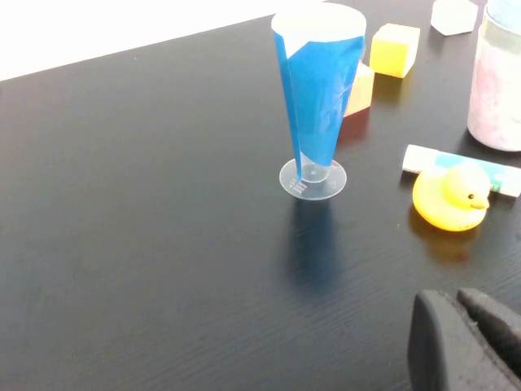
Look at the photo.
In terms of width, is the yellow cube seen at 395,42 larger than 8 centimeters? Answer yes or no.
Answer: No.
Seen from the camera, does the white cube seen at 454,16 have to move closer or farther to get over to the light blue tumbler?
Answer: closer
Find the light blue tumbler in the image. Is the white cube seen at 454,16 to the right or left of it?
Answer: right
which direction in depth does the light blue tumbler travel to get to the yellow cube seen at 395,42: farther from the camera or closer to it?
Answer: farther
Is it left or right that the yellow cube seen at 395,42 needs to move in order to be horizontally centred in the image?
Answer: left
